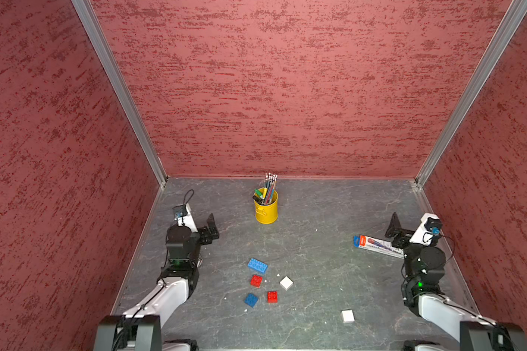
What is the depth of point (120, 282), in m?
0.956
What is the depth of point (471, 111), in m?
0.958
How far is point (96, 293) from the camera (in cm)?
82.8
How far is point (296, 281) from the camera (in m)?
0.925
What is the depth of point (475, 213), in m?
0.934
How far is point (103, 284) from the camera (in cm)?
85.8
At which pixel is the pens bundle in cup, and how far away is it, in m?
(264, 196), 1.018 m
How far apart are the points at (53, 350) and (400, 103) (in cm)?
127.4
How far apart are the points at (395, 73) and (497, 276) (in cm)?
72.2
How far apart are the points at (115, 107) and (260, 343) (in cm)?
91.1
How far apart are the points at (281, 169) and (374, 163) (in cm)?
41.1
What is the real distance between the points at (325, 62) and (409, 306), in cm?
75.6
